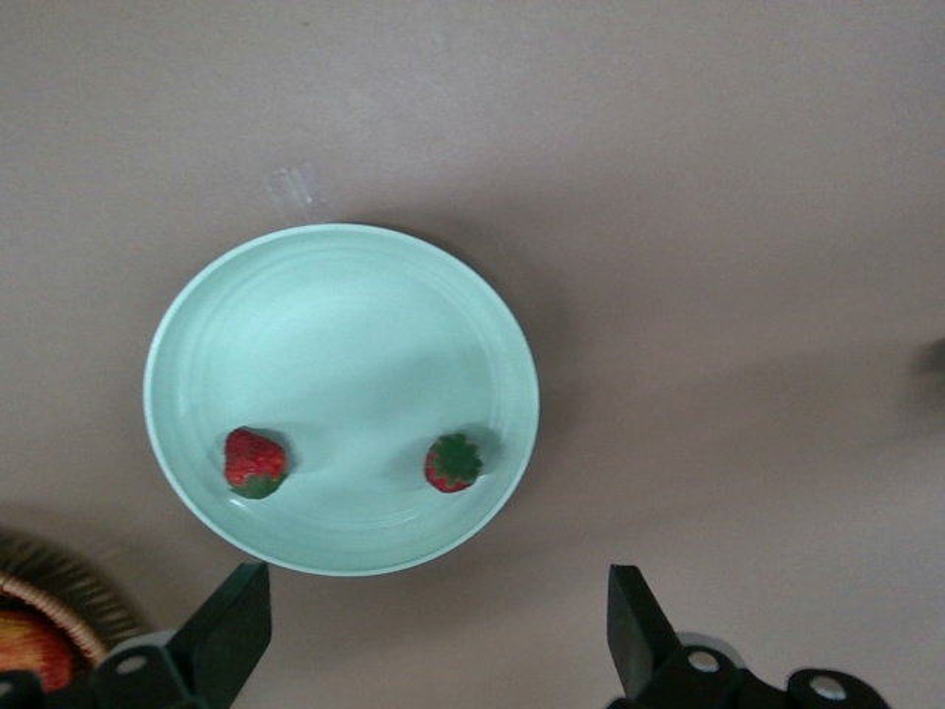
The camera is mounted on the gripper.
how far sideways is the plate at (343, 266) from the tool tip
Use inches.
left by 2.2 in
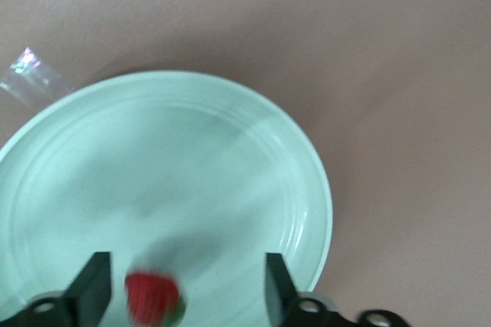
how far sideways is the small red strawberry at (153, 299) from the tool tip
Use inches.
left by 0.8 in
